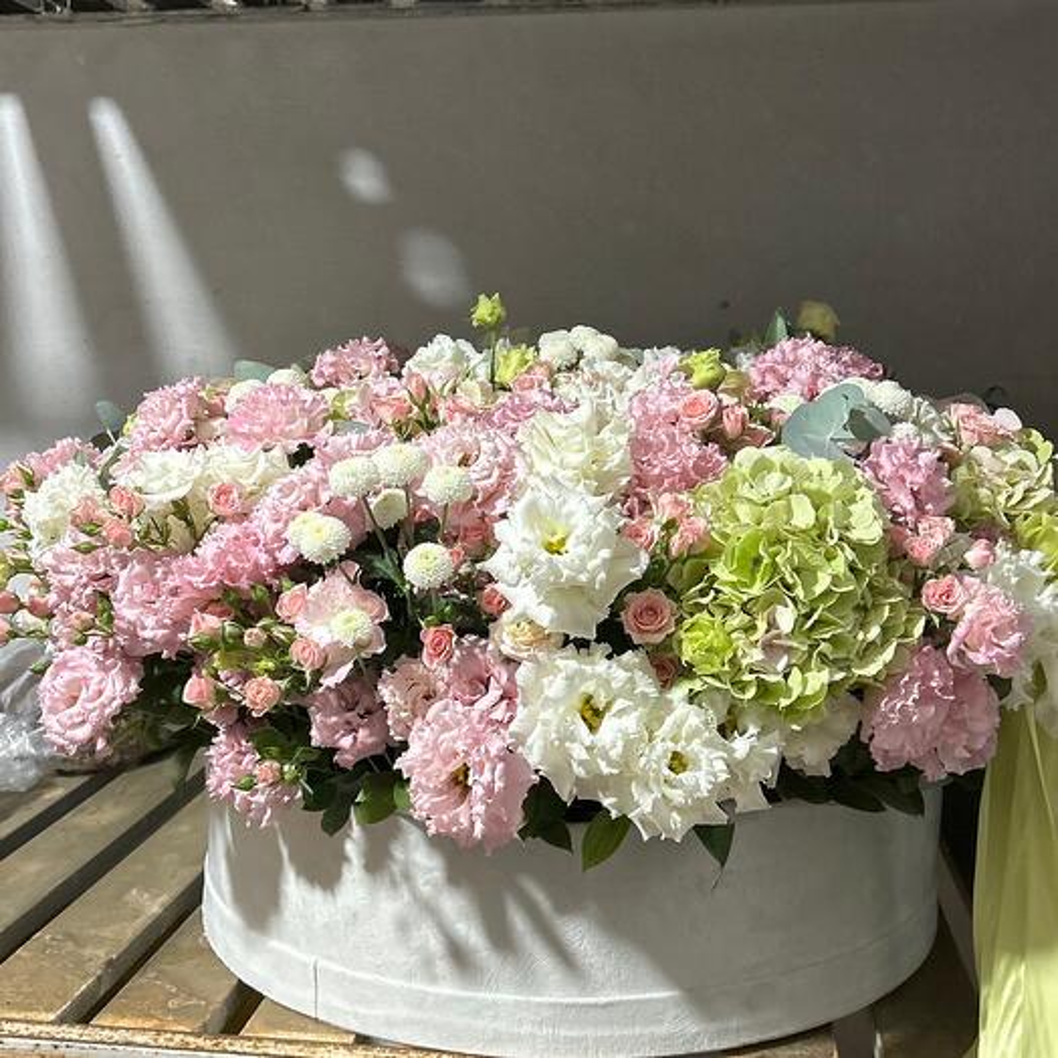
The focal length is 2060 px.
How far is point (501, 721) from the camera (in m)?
1.103
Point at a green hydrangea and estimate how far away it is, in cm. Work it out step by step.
Pixel: (792, 584)
Opposite edges: (788, 449), (794, 711)
Size in the image = √((794 − 788)² + (711 − 449)²) = 262 px
Actual size ≈ 14.0 cm
Depth = focal length × actual size ÷ size in the image = 2060 × 14.0 ÷ 262 = 110.1 cm
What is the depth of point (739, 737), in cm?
109.1
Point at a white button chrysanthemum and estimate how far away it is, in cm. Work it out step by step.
Pixel: (320, 538)
Opposite edges: (287, 527), (348, 546)
Size in the image = √((348 − 287)² + (546 − 527)²) = 64 px
Actual size ≈ 3.4 cm
Depth = focal length × actual size ÷ size in the image = 2060 × 3.4 ÷ 64 = 109.4 cm
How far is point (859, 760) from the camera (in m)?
1.163
